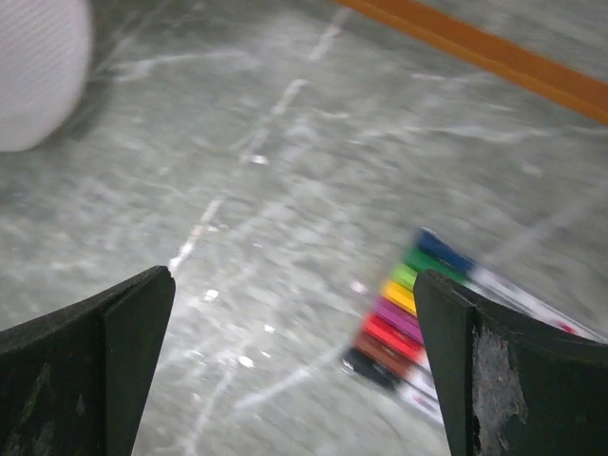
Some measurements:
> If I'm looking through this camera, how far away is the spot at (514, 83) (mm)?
Somewhere near 249 millimeters.
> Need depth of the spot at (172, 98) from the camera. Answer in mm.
311 millimeters.
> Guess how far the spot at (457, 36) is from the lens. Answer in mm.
The depth is 251 millimeters.
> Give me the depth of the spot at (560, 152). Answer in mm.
It's 251 millimeters away.
